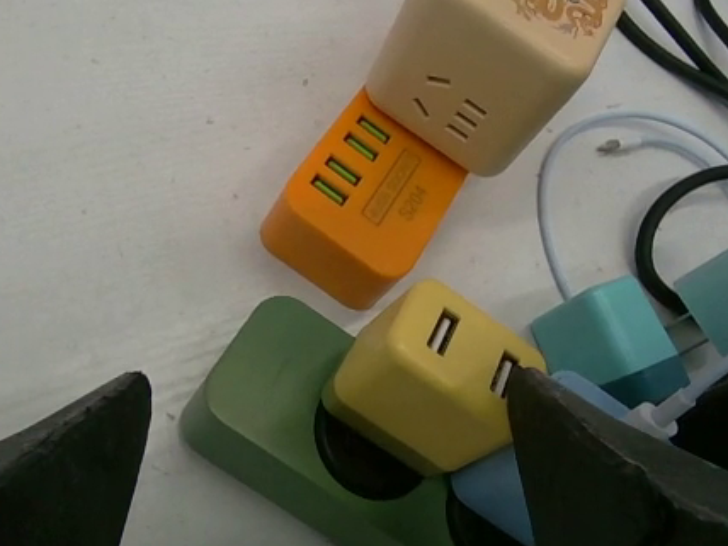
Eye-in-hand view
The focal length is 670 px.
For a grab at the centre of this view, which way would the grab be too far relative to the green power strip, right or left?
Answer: Right.
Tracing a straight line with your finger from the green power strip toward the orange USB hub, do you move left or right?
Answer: Right.
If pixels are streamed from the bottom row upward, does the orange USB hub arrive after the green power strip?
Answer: Yes.
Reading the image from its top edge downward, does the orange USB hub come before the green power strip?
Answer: Yes.
